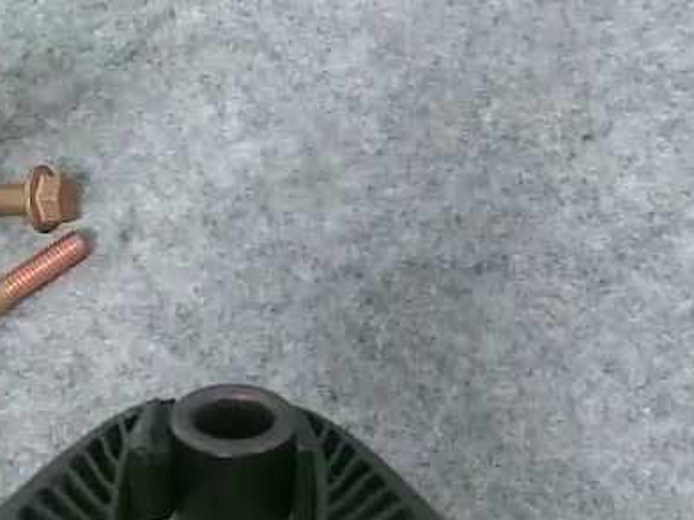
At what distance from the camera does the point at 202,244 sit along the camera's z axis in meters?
0.241

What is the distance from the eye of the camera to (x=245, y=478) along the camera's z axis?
0.383ft

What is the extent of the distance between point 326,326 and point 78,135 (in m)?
0.102

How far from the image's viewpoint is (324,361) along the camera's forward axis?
229 mm

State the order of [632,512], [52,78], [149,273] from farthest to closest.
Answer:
[52,78], [149,273], [632,512]

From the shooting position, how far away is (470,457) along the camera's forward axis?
220 millimetres

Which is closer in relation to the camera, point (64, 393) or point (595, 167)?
point (64, 393)

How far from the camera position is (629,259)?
242 mm

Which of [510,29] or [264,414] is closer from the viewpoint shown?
[264,414]

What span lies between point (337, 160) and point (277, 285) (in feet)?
0.147

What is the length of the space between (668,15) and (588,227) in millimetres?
79

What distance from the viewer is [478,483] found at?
0.714 ft

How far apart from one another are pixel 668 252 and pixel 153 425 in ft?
0.565

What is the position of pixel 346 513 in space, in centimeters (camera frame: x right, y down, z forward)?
(0.0, 3.4, 10.6)

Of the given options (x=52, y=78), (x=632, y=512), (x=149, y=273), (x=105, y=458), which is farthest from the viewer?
(x=52, y=78)

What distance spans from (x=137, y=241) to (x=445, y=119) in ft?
0.336

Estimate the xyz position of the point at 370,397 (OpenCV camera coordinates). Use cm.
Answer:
(0.7, 3.8, 22.5)

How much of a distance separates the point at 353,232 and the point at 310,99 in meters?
0.047

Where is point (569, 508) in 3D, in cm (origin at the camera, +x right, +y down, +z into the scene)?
(5.7, 6.5, 21.6)

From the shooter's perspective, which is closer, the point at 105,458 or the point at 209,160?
the point at 105,458

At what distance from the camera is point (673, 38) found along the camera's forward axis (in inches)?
10.57

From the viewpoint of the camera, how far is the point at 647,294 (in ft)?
0.781

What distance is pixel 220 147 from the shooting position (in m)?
0.252
